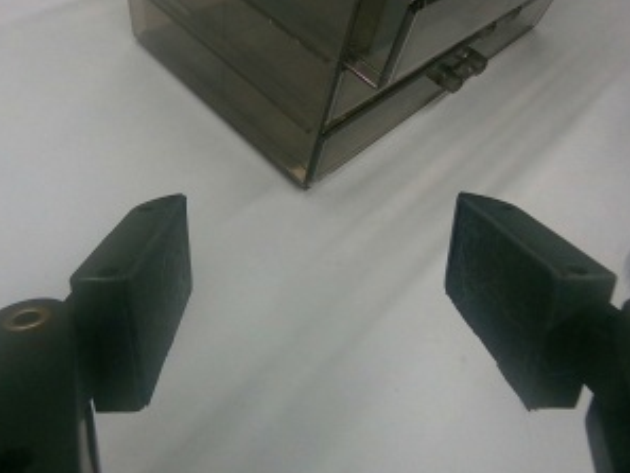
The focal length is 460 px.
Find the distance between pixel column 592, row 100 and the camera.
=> 300 millimeters
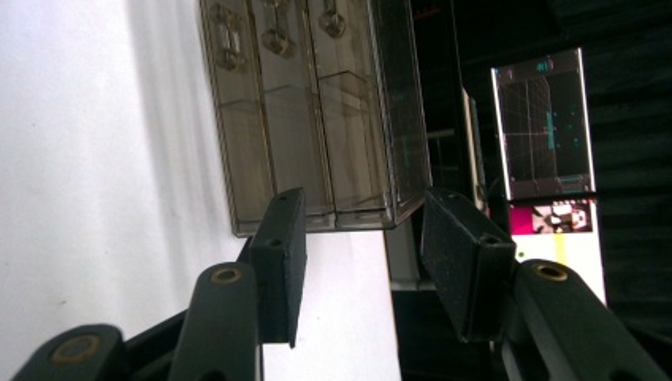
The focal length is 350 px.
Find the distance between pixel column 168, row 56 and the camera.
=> 184 millimeters
